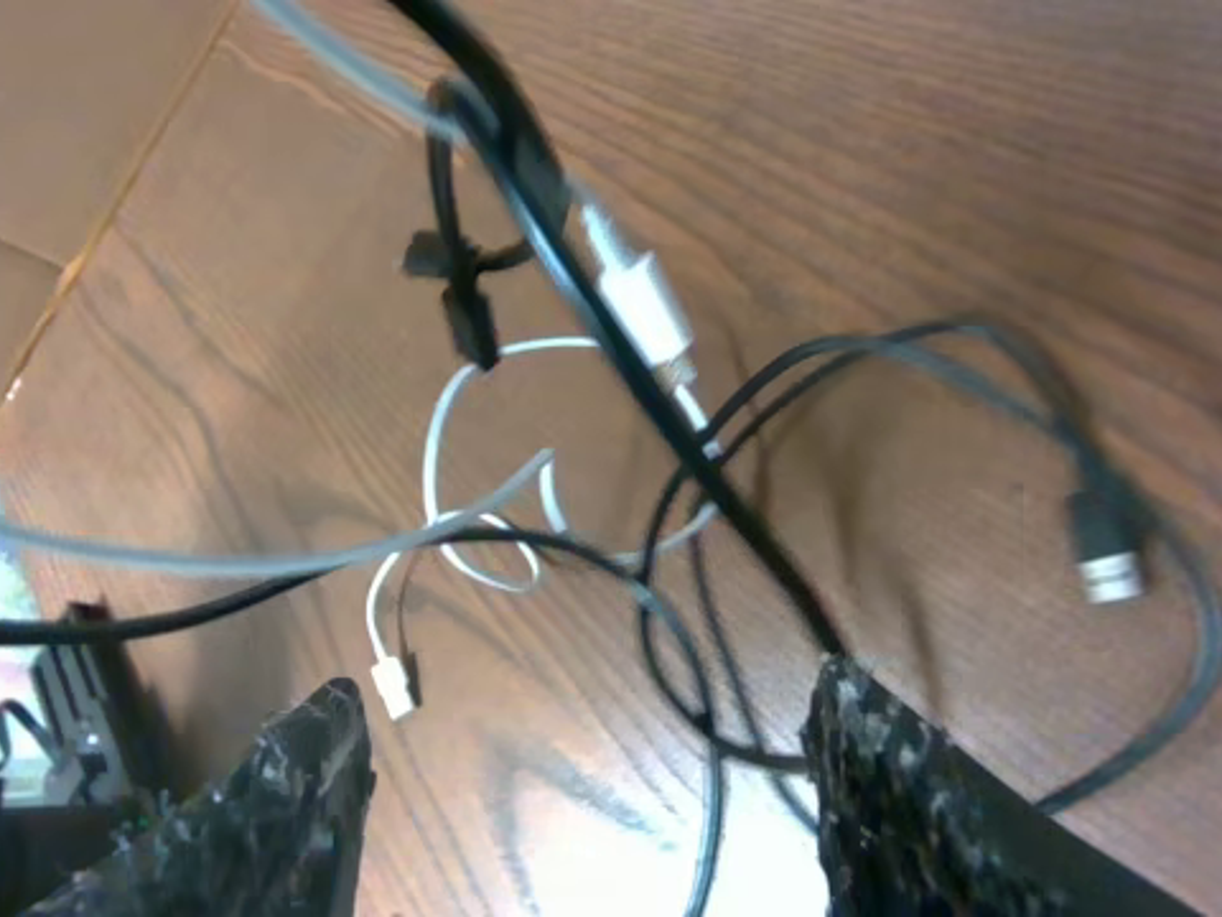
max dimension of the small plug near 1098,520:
0.032 m
